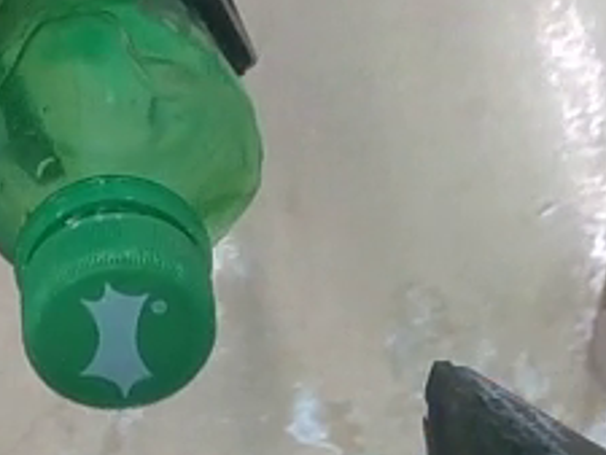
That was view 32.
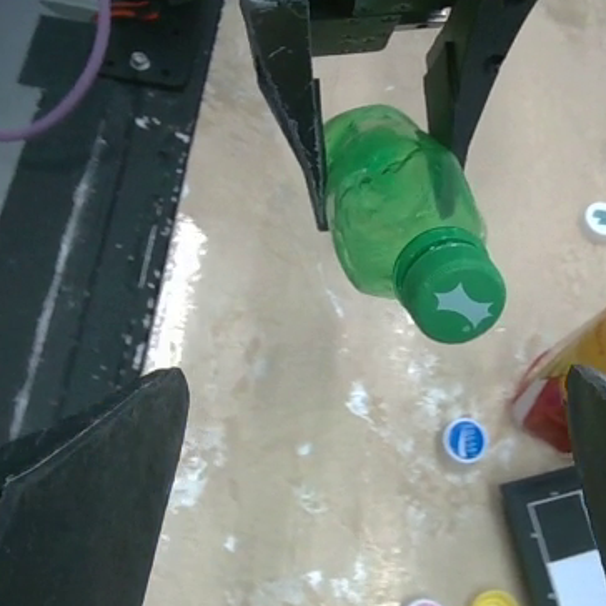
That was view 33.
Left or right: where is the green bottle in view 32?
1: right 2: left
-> 2
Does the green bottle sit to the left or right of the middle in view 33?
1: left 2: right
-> 2
